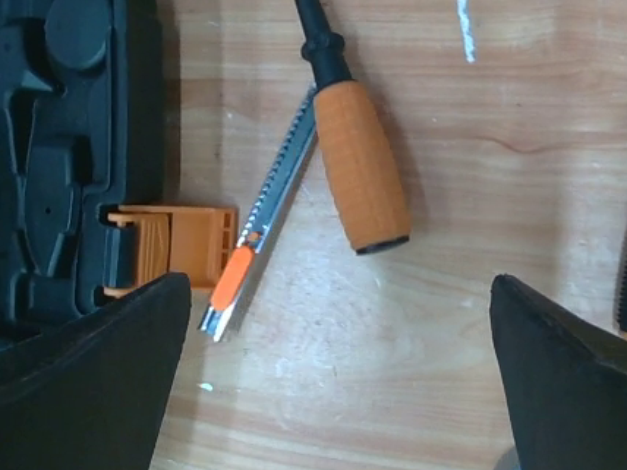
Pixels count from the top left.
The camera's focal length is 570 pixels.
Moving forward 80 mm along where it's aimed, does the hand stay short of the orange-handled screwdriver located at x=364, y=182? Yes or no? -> no
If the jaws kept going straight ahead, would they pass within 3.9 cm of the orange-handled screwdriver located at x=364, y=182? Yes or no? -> yes
